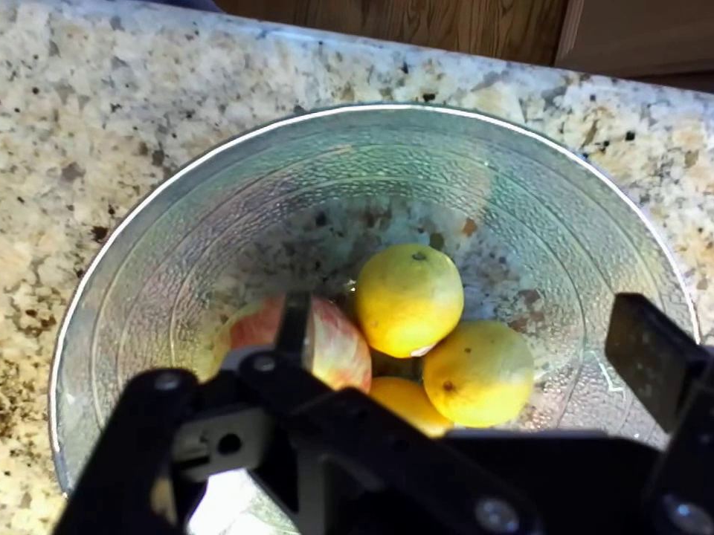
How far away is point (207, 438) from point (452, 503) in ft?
0.193

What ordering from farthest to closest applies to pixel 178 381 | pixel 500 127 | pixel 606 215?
1. pixel 606 215
2. pixel 500 127
3. pixel 178 381

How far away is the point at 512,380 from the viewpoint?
0.920 ft

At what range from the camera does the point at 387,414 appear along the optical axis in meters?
0.092

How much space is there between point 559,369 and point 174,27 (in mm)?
303

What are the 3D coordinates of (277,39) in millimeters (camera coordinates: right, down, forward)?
(-43, -123, 295)

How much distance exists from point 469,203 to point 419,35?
41.31 inches

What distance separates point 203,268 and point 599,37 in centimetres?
96.7

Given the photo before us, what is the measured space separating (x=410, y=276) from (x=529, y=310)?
0.355 feet

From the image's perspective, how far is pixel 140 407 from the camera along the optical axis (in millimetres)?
99

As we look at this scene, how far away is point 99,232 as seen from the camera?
0.318 meters

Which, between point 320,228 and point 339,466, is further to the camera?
point 320,228

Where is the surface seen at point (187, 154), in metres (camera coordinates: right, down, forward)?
(-0.095, -0.064, 0.308)

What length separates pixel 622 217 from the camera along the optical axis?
0.235 m

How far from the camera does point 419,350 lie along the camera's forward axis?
0.287 meters

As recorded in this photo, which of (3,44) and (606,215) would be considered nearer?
(606,215)

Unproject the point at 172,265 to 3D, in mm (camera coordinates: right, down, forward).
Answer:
(-89, -1, 264)

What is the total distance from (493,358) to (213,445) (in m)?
0.197

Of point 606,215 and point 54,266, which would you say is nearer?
point 606,215

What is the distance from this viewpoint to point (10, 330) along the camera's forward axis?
0.333 meters

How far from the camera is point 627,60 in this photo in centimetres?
84.8

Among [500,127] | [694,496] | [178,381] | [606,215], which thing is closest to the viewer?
[694,496]

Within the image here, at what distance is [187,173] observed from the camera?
209 mm
